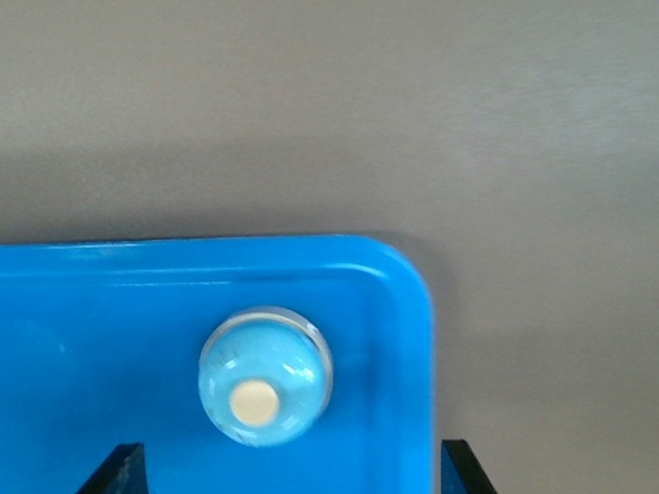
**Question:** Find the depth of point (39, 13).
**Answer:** about 9.3 inches

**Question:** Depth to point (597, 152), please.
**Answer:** about 9.1 inches

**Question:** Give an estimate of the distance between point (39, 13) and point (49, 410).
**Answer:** about 7.7 inches

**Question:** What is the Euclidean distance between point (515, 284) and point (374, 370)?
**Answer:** about 3.1 inches

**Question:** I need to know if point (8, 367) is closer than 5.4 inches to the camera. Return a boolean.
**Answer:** false

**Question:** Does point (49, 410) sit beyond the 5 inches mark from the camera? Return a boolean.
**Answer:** true

